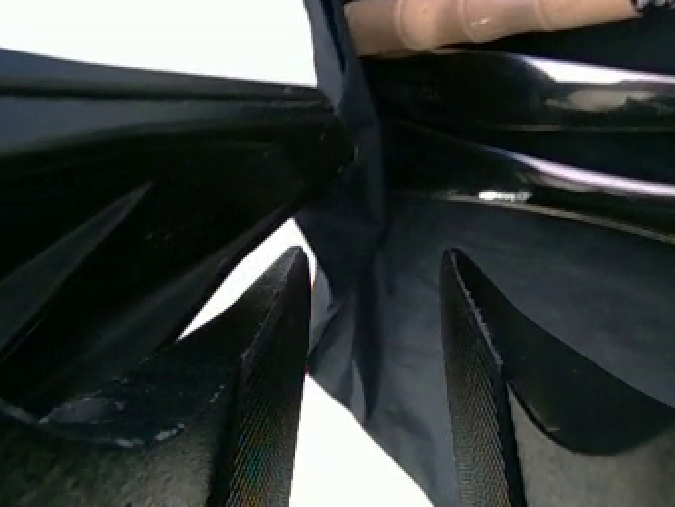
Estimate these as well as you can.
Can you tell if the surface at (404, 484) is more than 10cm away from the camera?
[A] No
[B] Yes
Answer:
[B] Yes
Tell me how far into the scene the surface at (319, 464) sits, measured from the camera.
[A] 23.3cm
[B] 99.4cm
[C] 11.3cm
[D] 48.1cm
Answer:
[A] 23.3cm
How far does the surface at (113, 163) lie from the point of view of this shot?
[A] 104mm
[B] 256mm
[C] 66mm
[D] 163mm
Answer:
[A] 104mm
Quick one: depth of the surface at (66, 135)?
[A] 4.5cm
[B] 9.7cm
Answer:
[B] 9.7cm
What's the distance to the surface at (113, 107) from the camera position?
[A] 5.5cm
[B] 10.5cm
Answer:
[B] 10.5cm
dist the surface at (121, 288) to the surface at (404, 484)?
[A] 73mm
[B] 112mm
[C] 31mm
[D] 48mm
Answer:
[B] 112mm
